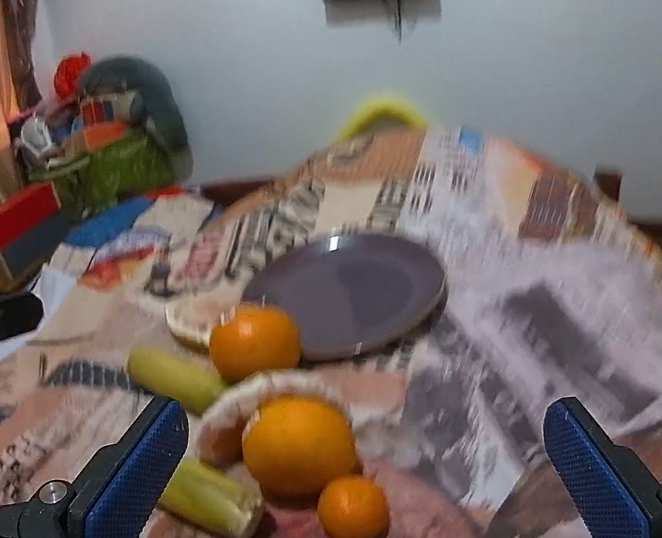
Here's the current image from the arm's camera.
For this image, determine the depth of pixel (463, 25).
126.7 cm.
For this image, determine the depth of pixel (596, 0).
105.5 cm.
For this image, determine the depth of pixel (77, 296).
50.7 cm.
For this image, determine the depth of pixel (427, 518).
19.7 cm.
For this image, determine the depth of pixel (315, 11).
137.8 cm.
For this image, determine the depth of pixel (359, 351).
32.2 cm.
